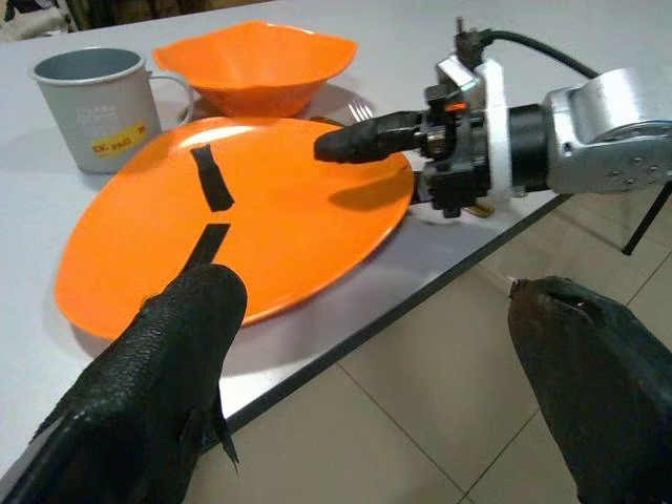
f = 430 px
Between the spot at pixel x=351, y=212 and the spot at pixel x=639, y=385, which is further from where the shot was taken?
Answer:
The spot at pixel x=351, y=212 is more distant.
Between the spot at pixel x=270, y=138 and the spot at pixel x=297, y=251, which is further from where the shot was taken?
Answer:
The spot at pixel x=270, y=138 is more distant.
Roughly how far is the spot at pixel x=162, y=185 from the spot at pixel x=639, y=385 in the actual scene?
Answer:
Looks like 33.1 centimeters.
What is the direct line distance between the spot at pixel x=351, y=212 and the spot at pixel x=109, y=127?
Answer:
Just about 19.2 centimeters.
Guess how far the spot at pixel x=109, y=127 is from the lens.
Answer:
Estimated at 31.7 centimeters.
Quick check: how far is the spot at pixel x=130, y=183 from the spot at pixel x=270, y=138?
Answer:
~12.1 centimeters
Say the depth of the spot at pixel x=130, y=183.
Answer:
Somewhere near 32.7 centimeters.
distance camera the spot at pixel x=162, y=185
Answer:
32.9 centimeters from the camera.
